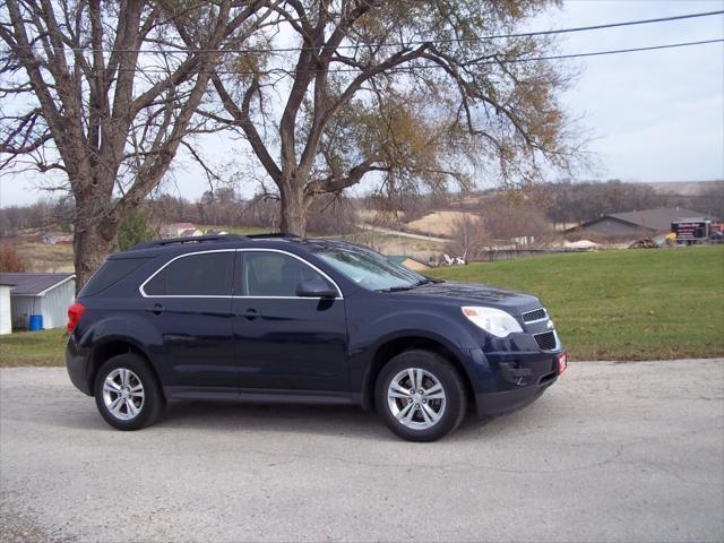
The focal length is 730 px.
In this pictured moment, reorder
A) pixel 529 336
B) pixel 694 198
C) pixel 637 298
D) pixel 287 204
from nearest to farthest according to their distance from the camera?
pixel 529 336
pixel 637 298
pixel 287 204
pixel 694 198

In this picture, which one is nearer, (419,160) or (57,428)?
(57,428)

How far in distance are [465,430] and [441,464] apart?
3.08 feet

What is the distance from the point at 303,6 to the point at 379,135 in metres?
4.85

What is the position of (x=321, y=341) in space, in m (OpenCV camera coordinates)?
(-0.36, 0.62, 6.50)

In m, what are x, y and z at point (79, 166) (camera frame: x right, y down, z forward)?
(-6.25, -2.32, 16.12)

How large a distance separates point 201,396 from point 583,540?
4.01 m

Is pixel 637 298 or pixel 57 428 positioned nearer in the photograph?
pixel 57 428

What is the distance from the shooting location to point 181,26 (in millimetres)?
17531

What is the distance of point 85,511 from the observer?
507 cm

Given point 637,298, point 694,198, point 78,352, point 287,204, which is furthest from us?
point 694,198

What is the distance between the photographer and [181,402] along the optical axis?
27.6ft

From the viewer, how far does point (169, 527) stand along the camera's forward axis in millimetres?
4711

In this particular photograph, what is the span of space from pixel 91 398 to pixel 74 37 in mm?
11038

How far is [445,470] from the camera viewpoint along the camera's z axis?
5.52 metres

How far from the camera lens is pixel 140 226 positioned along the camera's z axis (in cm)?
2839

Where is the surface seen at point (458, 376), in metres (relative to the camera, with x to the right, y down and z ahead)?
(0.82, 0.88, 6.16)

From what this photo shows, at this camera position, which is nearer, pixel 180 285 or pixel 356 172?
pixel 180 285

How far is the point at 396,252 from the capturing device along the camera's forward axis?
51188 millimetres

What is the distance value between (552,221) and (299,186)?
168 ft

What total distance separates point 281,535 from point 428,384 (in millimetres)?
2133

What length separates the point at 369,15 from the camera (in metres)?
20.3

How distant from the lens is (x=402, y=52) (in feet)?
68.3
